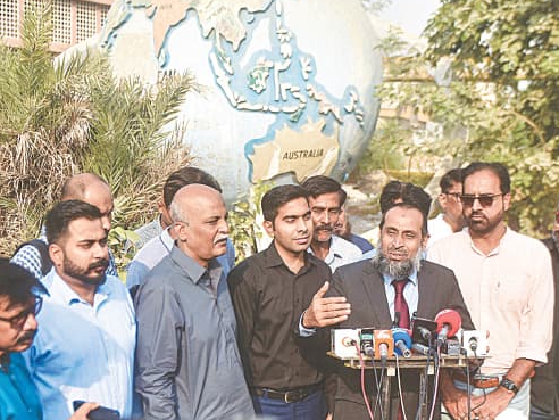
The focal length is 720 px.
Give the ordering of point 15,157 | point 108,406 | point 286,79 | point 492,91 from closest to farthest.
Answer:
point 108,406, point 15,157, point 286,79, point 492,91

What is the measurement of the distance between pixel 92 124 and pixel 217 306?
12.4 ft

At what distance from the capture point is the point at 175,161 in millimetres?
6909

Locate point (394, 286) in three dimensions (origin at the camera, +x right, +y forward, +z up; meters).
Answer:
(0.54, 3.38, -0.36)

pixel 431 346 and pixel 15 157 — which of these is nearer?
pixel 431 346

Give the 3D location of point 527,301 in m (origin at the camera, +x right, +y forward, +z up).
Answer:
(1.21, 3.57, -0.44)

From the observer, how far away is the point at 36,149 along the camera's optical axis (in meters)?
5.98

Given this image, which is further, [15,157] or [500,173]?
[15,157]

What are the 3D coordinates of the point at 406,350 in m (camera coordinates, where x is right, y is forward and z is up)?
(0.52, 2.95, -0.57)

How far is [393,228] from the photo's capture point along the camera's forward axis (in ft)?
11.2

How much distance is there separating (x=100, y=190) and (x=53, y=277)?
881mm

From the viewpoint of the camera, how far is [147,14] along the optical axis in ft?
25.2

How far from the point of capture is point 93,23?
12403mm

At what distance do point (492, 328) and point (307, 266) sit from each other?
37.5 inches

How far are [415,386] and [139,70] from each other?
211 inches

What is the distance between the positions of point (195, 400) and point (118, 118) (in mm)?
4007

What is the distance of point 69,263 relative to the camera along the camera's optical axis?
276cm

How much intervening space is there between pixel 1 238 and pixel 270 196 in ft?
10.6

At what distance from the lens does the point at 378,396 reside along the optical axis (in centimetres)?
296

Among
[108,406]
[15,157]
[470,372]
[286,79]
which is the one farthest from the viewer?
[286,79]

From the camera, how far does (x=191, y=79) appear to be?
23.8ft

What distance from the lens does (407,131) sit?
32.8ft

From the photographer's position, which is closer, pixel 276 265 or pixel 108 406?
pixel 108 406
